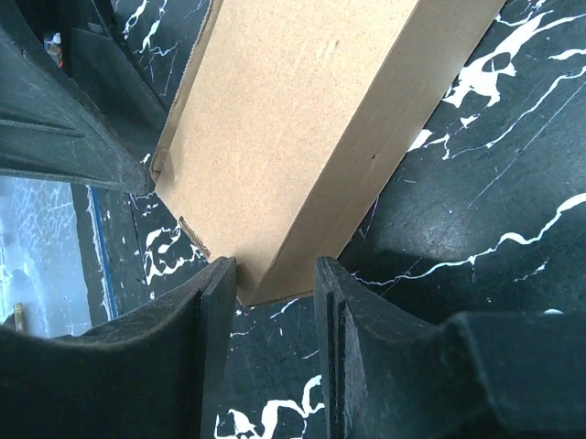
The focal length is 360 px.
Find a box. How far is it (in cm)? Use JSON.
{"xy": [302, 128], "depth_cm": 12.8}
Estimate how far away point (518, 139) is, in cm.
13.0
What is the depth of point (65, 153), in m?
0.161
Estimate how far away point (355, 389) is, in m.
0.082
